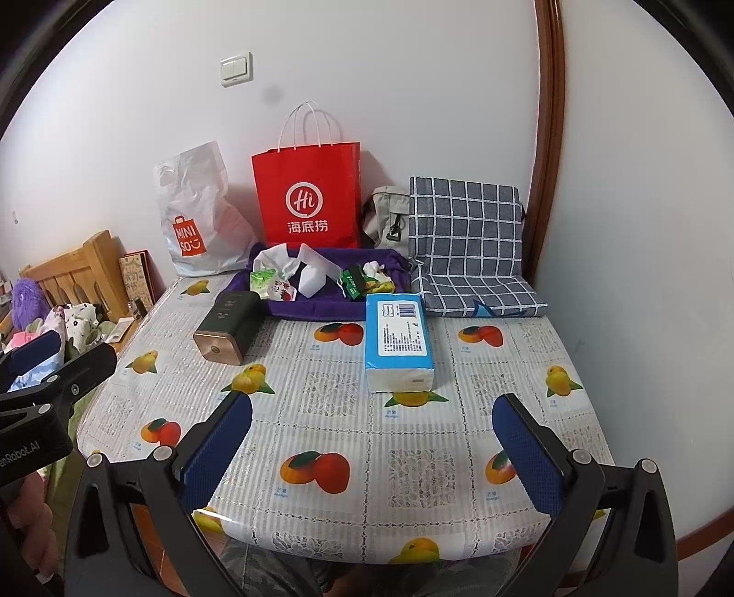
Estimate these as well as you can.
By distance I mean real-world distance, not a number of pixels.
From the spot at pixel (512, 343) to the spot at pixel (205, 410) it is 51 cm.
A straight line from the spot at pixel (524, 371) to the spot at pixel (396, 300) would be 24 cm long.
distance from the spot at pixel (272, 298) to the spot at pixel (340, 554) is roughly 43 cm
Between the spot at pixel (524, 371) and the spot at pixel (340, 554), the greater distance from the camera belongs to the spot at pixel (524, 371).
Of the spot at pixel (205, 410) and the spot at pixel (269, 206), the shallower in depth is the spot at pixel (205, 410).
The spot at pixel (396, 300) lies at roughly 45 cm from the camera.
